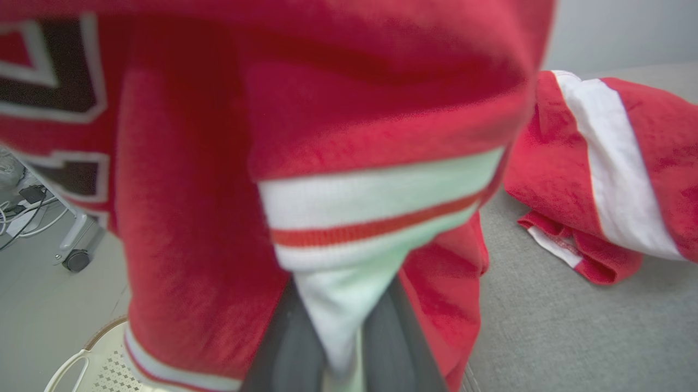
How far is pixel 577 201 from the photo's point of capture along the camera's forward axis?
179 mm

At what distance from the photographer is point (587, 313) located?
6.71 inches

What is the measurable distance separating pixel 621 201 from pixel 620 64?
0.919 m

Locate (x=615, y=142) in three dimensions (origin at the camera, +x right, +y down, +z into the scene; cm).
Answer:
(18.2, -3.5, 17.1)

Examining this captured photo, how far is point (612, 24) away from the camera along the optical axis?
645 millimetres

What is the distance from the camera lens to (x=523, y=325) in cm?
17.7

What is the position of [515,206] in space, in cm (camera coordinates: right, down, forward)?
(15.5, 1.1, 24.0)

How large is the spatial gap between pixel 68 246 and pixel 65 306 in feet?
0.551

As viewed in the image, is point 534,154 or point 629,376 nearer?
point 629,376

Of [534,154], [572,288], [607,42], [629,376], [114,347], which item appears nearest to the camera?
[629,376]

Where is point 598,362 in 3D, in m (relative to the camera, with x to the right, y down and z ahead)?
(0.155, 0.104, 0.152)

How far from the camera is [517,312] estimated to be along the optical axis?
0.603 ft

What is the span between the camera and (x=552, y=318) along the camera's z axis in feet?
0.572

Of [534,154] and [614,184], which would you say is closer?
[614,184]

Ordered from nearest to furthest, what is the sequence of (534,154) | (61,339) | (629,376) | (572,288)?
(629,376), (572,288), (534,154), (61,339)

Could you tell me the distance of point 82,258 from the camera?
73.7 cm

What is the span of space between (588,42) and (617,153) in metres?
0.787

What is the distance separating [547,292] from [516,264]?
27 mm

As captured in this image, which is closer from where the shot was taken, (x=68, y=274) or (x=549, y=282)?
(x=549, y=282)

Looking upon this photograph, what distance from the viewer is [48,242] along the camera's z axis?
2.809 feet

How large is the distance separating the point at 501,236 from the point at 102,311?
87.6 centimetres

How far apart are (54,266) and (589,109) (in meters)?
1.243

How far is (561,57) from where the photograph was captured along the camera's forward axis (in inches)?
27.38
